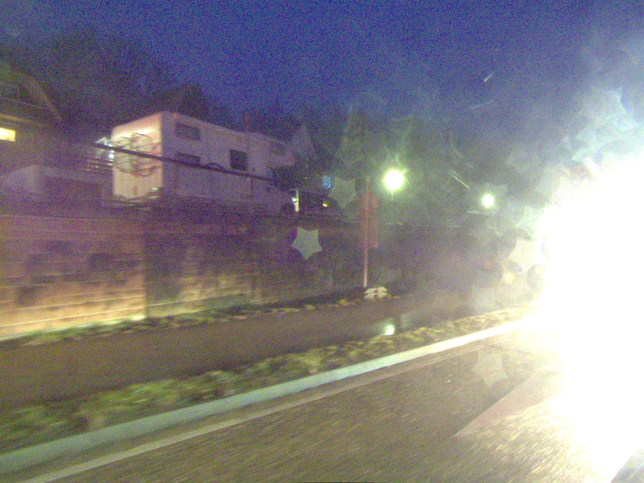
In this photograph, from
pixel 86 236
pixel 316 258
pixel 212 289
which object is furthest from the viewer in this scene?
pixel 316 258

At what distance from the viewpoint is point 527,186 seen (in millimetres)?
61409

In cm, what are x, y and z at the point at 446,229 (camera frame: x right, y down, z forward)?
(715, -66, 2257)

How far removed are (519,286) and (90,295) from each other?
36.3ft

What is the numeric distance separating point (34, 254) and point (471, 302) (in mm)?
8026

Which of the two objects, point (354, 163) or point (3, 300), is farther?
point (354, 163)

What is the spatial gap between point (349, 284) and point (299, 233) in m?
2.90

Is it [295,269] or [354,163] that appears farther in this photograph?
[354,163]

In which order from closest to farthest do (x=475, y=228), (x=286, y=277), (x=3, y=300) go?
1. (x=3, y=300)
2. (x=286, y=277)
3. (x=475, y=228)

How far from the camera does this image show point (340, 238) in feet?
41.9

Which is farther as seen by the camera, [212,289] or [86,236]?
[212,289]

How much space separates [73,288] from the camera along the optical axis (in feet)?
20.2

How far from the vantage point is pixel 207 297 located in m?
8.25

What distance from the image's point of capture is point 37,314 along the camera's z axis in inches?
227

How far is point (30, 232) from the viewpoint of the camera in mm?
5740

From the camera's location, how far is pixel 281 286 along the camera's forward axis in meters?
10.2

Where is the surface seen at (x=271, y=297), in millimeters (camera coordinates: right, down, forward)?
(-1230, 1317, 9784)

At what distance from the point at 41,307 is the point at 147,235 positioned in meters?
1.95

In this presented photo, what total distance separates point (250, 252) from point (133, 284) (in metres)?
2.88

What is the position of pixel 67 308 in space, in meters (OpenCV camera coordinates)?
(-3.75, 0.96, 6.07)

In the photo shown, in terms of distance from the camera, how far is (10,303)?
5.50m

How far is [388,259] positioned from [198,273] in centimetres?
905

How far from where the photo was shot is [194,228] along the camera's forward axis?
8144 millimetres
